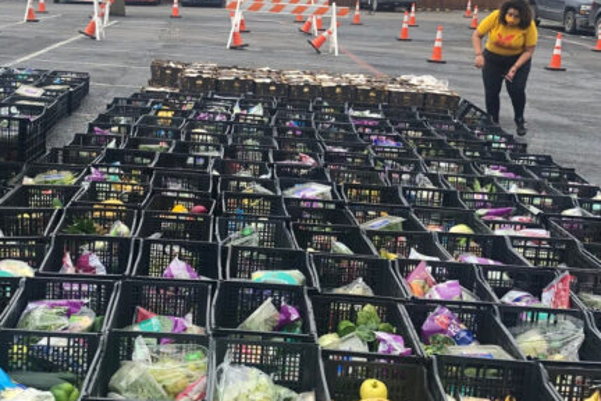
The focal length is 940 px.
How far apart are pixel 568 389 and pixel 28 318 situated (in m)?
2.31

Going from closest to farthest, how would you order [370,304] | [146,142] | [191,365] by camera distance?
1. [191,365]
2. [370,304]
3. [146,142]

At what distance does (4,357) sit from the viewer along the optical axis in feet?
12.1

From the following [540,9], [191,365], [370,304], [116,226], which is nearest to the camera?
[191,365]

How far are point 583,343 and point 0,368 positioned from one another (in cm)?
256

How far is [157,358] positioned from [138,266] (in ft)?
3.27

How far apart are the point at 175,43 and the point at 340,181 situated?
47.4ft

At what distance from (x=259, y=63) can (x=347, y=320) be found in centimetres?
1383

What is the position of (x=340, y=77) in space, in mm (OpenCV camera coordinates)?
(554, -1725, 13218)

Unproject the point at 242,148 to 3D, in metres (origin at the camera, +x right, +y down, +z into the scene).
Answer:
(-0.47, -0.43, 7.73)

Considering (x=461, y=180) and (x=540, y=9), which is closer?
(x=461, y=180)

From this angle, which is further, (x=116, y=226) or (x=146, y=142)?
(x=146, y=142)

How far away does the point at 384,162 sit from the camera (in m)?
7.89

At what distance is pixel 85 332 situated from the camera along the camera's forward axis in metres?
3.92

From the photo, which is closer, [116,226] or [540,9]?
[116,226]

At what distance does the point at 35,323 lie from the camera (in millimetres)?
4050

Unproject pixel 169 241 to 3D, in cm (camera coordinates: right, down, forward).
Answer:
(-69, 22, 496)

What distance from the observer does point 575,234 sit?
6457 millimetres

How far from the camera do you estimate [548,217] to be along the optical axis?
21.0ft

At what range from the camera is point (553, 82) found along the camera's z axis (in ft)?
59.6

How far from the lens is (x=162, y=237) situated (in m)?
5.45

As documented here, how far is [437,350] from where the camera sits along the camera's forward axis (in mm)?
4123

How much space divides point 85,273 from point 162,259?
51 centimetres
